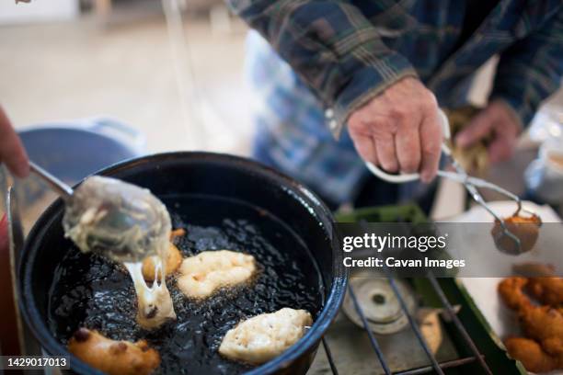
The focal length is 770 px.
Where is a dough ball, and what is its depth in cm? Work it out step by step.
Pixel: (265, 335)
Edges: (220, 353), (312, 318)
Apparent span = √((312 − 220)² + (353 − 318)²) = 98 px
True span ≈ 8.5 cm
Distance = focal length × true span / apparent span = 770 × 8.5 / 98 = 66.8 cm
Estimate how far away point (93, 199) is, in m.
0.613
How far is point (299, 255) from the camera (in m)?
0.755
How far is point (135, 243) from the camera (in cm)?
62.0
